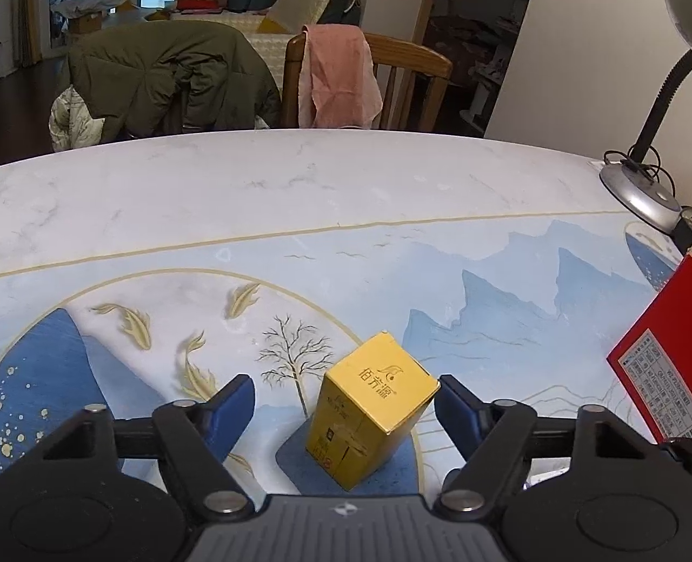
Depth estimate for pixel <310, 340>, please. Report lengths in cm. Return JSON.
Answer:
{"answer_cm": 23.5}
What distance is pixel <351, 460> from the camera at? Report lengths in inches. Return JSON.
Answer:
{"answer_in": 6.1}
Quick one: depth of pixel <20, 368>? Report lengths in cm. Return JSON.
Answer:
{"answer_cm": 17.6}
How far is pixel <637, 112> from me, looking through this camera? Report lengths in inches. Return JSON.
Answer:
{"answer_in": 26.7}
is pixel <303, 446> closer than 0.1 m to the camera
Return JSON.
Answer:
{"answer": false}
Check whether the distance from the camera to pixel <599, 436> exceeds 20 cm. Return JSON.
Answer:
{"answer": false}
